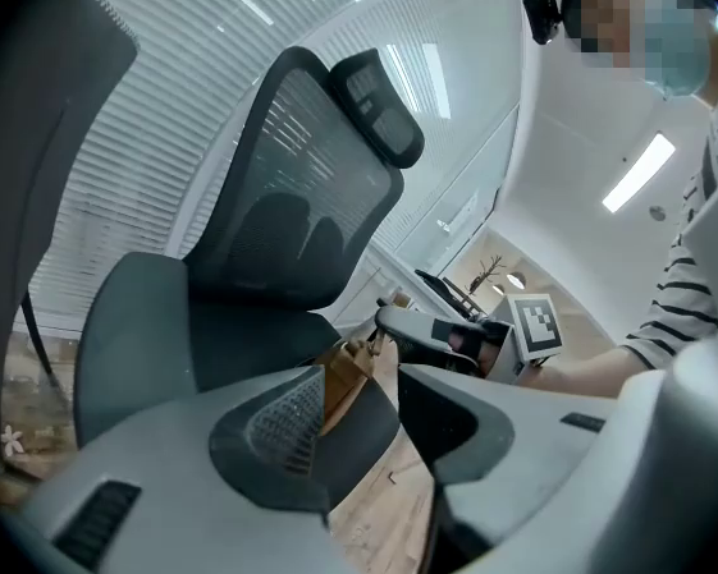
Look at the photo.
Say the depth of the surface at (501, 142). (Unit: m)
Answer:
about 1.127 m
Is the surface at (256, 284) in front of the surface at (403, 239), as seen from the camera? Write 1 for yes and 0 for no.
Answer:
1
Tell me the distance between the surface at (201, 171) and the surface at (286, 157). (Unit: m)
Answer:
about 0.222 m
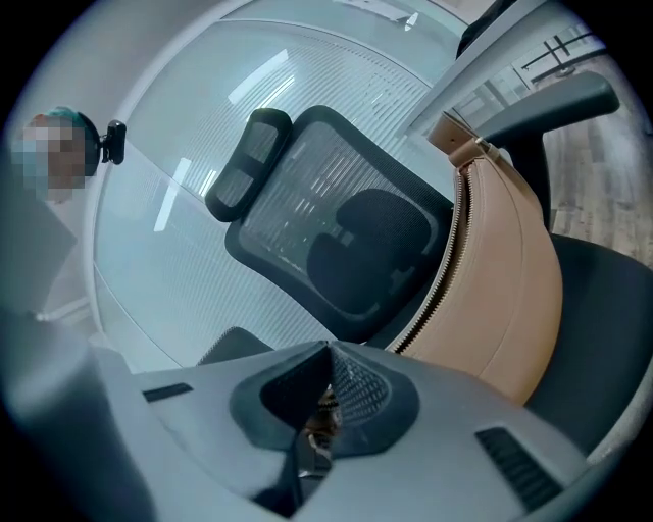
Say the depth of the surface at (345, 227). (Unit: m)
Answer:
about 0.362 m
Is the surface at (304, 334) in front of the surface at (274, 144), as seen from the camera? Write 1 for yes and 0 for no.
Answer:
0
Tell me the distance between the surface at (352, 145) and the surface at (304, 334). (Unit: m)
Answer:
about 0.721 m
